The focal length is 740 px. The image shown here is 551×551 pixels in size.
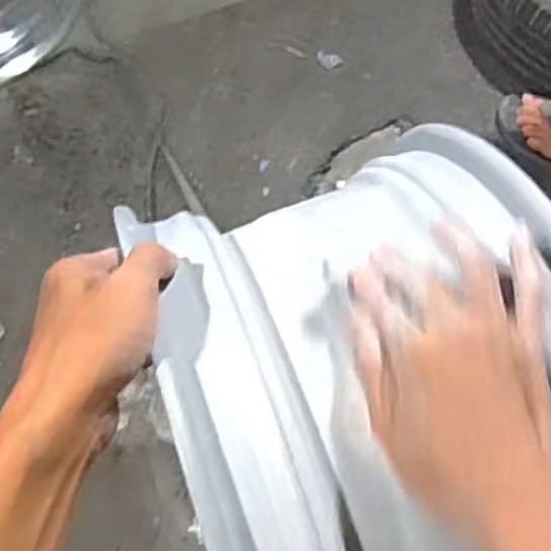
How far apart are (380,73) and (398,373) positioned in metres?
0.844

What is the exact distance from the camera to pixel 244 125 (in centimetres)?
105.2

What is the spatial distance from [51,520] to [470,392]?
0.610ft

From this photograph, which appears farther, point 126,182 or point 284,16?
point 284,16

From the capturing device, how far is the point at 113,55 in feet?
3.743

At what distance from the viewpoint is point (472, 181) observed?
460 mm

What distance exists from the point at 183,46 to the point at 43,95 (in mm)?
212

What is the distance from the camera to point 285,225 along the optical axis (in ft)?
1.681

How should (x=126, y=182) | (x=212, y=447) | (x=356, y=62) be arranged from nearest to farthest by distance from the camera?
(x=212, y=447)
(x=126, y=182)
(x=356, y=62)

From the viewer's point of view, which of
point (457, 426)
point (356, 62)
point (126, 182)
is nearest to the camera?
point (457, 426)

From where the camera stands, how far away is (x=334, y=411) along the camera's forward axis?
0.391 m

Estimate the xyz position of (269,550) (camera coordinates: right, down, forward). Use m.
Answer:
(-0.001, 0.124, 0.349)

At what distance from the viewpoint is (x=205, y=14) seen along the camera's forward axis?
115.3cm

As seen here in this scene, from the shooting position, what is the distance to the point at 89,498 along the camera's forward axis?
2.529 feet

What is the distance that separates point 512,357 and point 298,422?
0.112 meters

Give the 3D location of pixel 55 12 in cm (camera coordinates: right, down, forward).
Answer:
(-33.7, -41.0, 117.7)

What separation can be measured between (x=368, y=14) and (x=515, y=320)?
3.106 ft

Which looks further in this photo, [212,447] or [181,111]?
[181,111]

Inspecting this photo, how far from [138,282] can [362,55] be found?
0.858 meters

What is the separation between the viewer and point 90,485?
0.772 metres

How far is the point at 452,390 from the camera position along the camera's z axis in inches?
12.91

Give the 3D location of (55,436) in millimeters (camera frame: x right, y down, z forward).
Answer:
(-89, 66, 329)

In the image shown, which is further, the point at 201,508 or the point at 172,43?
the point at 172,43
